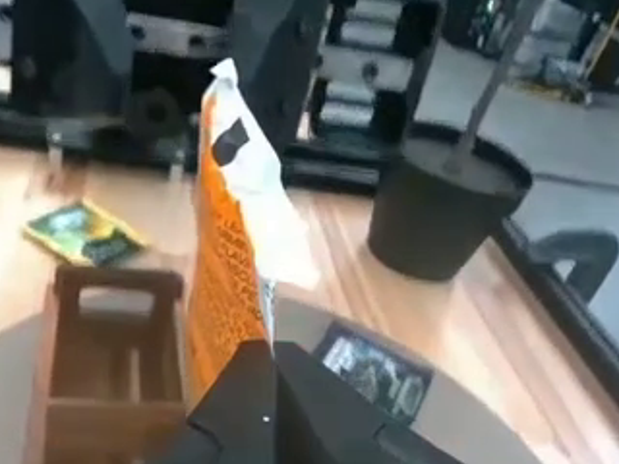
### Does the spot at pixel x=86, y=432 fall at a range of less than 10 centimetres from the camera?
no

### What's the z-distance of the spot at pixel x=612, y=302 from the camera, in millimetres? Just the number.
2382

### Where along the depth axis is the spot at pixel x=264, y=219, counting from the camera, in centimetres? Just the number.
12.2

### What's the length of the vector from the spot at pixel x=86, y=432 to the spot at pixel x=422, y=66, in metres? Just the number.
0.211

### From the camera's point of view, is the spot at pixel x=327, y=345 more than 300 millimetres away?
yes

